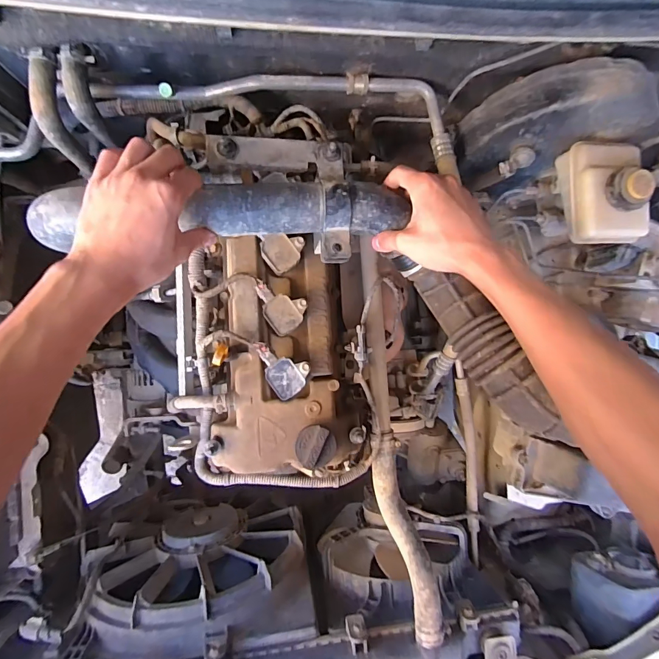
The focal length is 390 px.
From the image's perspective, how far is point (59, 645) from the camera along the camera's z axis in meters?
0.510

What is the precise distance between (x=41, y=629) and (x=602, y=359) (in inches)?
27.63

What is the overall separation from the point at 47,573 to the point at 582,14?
1.014m

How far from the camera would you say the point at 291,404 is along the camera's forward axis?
522mm

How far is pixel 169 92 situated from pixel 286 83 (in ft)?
0.471

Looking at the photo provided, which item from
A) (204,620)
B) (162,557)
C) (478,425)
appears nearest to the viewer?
(204,620)

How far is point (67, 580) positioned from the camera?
697 mm

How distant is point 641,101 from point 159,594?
0.878 metres

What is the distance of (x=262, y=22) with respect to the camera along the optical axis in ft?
0.968

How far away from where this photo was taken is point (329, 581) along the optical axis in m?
0.631

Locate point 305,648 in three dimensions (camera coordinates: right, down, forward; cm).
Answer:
(-3.0, 40.7, 51.7)

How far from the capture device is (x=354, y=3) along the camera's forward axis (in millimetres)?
284

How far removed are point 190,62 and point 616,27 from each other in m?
0.474

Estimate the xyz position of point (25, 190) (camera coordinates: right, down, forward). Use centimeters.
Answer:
(-47.9, -22.0, 61.9)

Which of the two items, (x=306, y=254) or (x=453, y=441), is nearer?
(x=306, y=254)

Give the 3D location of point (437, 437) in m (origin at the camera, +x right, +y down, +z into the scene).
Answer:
(0.248, 0.244, 0.897)

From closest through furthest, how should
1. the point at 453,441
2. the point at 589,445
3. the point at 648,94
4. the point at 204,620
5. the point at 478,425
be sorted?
1. the point at 589,445
2. the point at 648,94
3. the point at 204,620
4. the point at 478,425
5. the point at 453,441

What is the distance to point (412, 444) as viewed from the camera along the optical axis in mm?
943

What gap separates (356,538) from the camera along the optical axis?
0.703 meters

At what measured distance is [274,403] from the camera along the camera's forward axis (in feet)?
1.700

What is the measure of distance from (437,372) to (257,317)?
1.023 feet

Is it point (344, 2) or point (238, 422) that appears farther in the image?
point (238, 422)

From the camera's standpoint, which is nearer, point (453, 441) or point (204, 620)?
point (204, 620)
